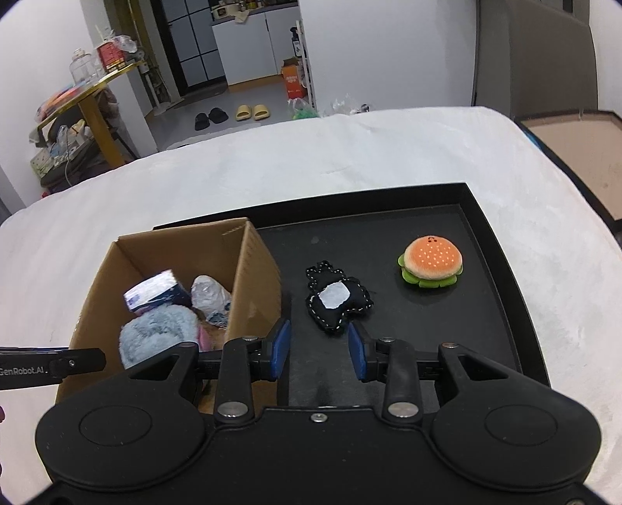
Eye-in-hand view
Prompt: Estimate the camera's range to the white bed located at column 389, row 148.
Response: about 45.7 cm

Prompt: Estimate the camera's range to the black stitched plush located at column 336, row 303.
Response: about 25.2 cm

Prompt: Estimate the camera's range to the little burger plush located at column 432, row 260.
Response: about 25.1 cm

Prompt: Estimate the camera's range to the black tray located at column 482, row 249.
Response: about 28.1 cm

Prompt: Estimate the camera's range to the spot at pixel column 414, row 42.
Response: about 110.8 cm

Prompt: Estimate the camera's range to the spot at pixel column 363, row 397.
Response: about 21.4 cm

